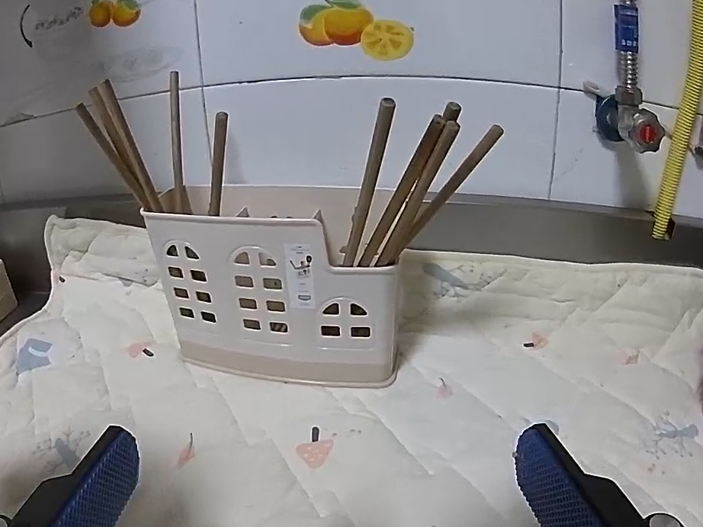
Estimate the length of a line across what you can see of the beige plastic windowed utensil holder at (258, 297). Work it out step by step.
Actual size ≈ 15.3 cm
Edge pixels: (266, 378), (272, 188)
Apparent size = √((272 − 266)² + (378 − 188)²) = 190 px
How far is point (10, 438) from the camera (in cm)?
31.6
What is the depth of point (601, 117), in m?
0.34
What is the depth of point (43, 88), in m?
0.43
